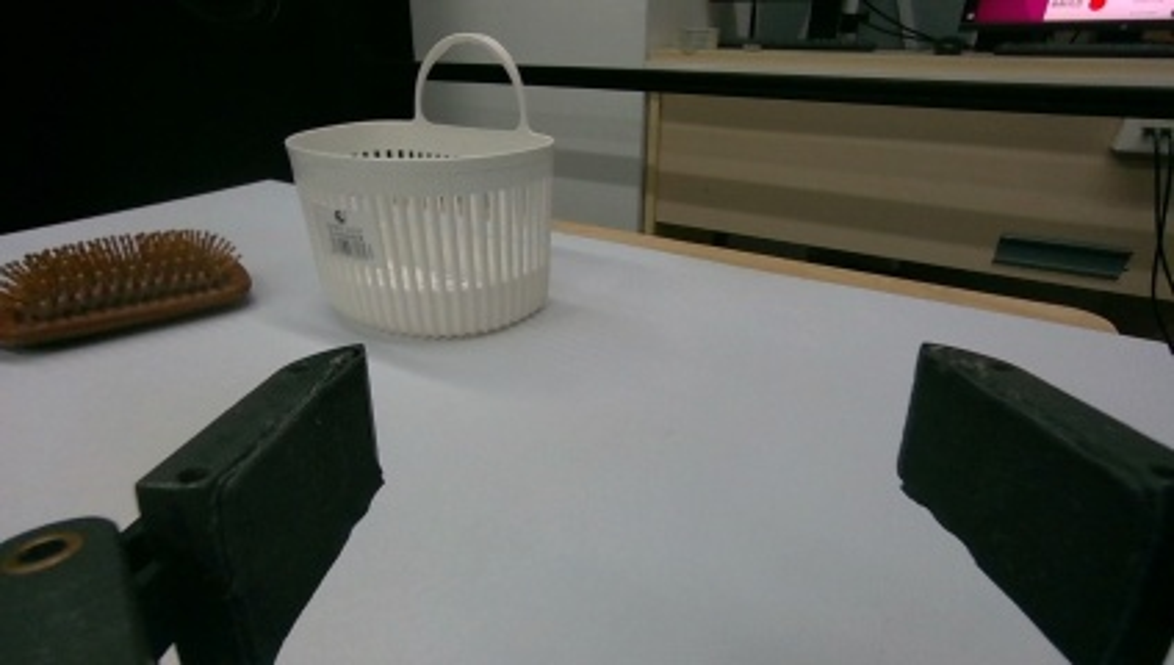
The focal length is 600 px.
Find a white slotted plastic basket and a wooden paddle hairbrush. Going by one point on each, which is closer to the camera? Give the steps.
White slotted plastic basket: at (427, 236), depth ~ 31.4 cm
Wooden paddle hairbrush: at (117, 281), depth ~ 35.0 cm
Compare the depths: 31.4 < 35.0
Closer to the camera: white slotted plastic basket
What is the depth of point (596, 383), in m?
0.301
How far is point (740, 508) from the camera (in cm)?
22.1
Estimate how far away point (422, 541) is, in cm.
20.6
